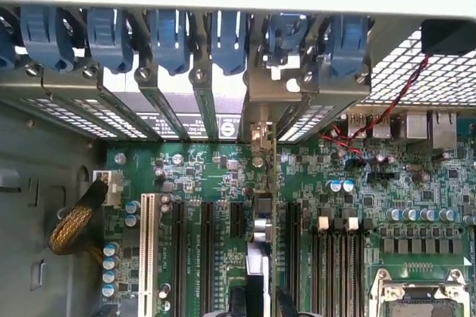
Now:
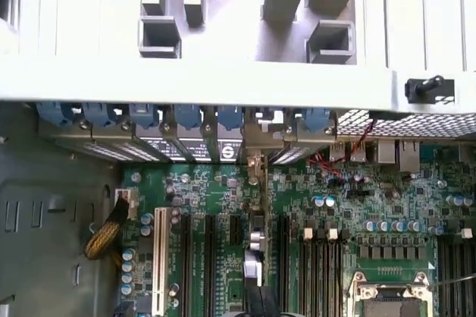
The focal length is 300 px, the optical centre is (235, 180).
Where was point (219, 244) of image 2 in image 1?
[218, 237]
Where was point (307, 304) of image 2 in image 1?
[321, 307]
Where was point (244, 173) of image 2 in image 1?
[247, 153]
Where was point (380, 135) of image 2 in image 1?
[411, 104]
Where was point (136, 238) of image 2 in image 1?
[120, 230]
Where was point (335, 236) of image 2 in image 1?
[355, 227]
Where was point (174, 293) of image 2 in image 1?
[165, 294]
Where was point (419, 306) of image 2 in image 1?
[454, 309]
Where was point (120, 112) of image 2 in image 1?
[81, 53]
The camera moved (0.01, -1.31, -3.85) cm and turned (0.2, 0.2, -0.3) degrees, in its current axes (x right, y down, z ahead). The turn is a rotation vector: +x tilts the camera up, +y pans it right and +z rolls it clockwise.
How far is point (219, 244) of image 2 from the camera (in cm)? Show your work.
Match in image 1: (218, 237)
Lens distortion: small
Corrected for the turn = (218, 237) rotated by (-0.2, -0.2, 0.3) degrees = (217, 238)
Shift in y = 238 - 244 = -6 px, too small to triangulate
Depth by eye ≈ 25.5 cm
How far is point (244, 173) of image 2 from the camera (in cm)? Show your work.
Match in image 1: (247, 153)
Lens distortion: small
Corrected for the turn = (247, 153) rotated by (-0.2, -0.2, 0.3) degrees = (246, 154)
Shift in y = 154 - 173 = -19 px
Pixels from centre = 154 - 180 = -26 px
Depth = (focal length × move down - pixels from centre × move ahead) / shift = (300 × (-1.31) - (-26) × (-3.85)) / (-19) = (-393 - 100.1) / (-19) = -493.1 / (-19) = 26.0 cm
